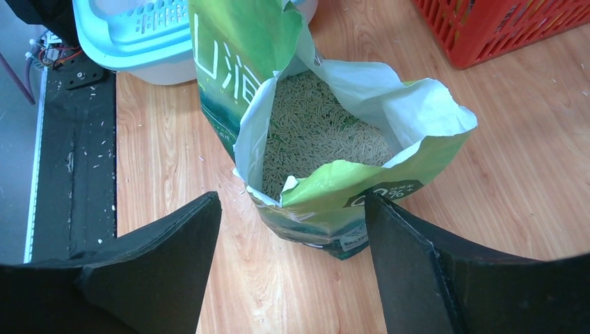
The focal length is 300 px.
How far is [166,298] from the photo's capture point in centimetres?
8.9

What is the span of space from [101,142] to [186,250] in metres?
0.40

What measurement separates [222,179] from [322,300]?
0.18 m

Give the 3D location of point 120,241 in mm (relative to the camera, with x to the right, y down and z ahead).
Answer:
(-51, 22, 88)

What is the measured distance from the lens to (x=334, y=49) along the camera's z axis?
406mm

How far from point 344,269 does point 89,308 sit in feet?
0.96

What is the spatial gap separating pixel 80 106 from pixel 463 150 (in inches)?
21.02

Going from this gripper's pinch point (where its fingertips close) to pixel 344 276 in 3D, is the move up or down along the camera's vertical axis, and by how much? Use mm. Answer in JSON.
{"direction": "down", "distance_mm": 101}

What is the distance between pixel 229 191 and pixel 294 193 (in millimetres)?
270

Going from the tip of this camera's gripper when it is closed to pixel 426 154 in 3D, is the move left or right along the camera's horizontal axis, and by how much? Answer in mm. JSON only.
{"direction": "right", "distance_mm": 56}

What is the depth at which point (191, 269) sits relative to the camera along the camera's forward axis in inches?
4.33

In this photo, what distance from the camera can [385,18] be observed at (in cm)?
40.6

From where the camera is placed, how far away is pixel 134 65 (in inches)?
13.25

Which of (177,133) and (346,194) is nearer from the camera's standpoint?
(346,194)

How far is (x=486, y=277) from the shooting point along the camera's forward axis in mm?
54

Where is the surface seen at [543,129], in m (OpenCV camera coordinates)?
(0.277, -0.040, 0.327)

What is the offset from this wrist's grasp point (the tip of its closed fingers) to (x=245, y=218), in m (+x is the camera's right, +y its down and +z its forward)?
(-0.049, 0.046, 0.207)

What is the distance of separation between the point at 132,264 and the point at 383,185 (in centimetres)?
9.6

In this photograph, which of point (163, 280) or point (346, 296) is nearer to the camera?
point (163, 280)

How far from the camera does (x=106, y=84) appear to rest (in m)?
0.46

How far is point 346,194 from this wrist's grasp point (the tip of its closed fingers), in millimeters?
40

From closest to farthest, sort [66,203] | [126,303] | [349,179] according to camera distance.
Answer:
[126,303] < [349,179] < [66,203]

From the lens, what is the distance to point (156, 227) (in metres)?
0.10

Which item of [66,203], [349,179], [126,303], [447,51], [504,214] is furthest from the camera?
[66,203]

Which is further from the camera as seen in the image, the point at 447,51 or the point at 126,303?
the point at 447,51

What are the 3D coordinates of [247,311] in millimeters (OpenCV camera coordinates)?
(-49, 159, 324)

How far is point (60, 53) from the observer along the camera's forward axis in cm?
49.0
